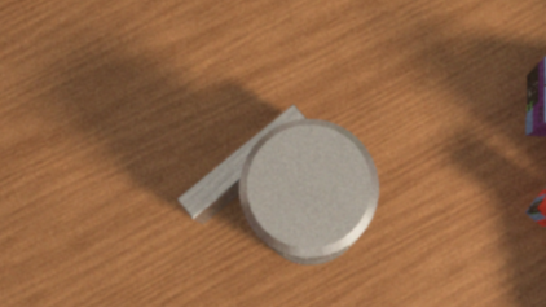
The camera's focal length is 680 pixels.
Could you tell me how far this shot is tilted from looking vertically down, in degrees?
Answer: 12 deg
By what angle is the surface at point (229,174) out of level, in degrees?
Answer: 0 deg
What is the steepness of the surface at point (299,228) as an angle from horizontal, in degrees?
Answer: 0 deg
